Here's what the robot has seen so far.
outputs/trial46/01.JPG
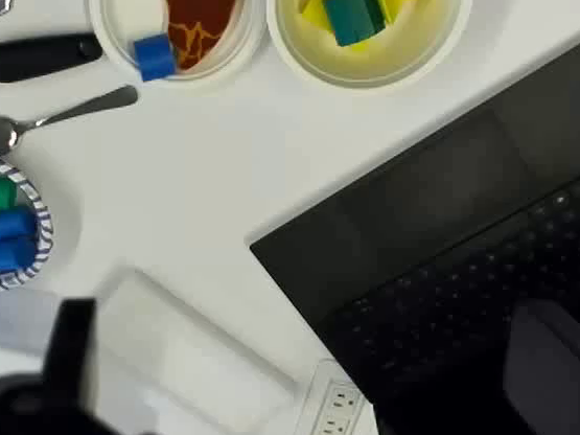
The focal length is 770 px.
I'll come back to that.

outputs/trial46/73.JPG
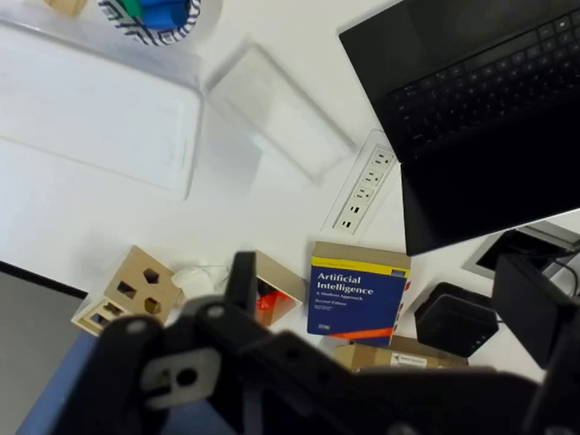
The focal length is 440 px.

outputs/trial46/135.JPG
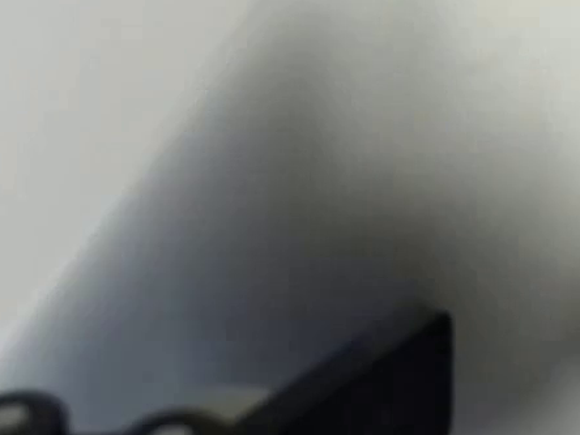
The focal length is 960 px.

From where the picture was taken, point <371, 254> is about 15.7 cm away.
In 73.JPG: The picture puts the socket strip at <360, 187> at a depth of 75.9 cm.
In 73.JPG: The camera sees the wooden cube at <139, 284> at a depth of 89.0 cm.
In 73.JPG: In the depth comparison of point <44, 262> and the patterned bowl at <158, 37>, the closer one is the patterned bowl at <158, 37>.
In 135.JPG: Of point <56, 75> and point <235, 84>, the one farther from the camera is point <56, 75>.
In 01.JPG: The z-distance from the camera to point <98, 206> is 72.1 cm.
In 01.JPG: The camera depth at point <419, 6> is 64.4 cm.
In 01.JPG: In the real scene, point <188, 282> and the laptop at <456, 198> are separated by 26.3 cm, point to point.
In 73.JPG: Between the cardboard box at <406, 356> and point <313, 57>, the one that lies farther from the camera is the cardboard box at <406, 356>.
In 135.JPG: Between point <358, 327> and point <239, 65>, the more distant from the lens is point <239, 65>.
